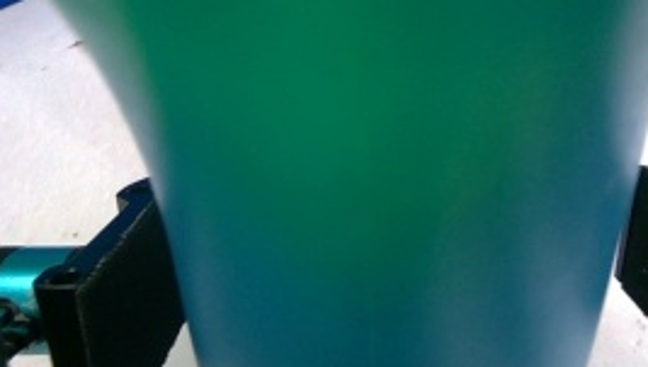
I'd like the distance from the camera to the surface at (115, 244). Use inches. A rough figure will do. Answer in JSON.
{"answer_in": 3}
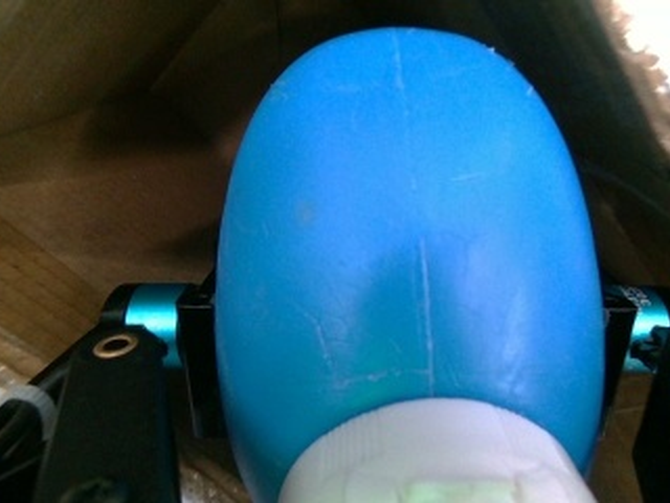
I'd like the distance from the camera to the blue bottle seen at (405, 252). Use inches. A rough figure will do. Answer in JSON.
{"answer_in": 3}
